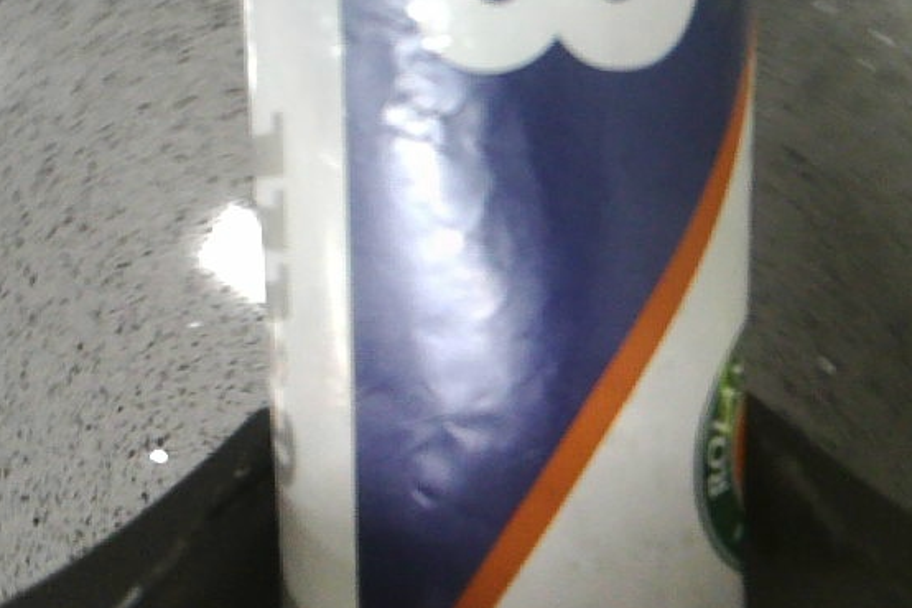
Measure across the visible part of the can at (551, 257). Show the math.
Physical size ≈ 5.3 cm
Opposite edges: (265, 257), (749, 257)
Apparent size = 749 - 265 = 484 px
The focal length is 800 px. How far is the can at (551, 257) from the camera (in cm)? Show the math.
Distance from the camera = focal length × physical size / apparent size = 800 × 5.3 / 484 = 8.8 cm
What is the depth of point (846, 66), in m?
0.196
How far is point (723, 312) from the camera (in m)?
0.087
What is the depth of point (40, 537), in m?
0.216
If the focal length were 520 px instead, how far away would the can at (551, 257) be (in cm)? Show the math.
Distance from the camera = focal length × physical size / apparent size = 520 × 5.3 / 484 = 5.7 cm
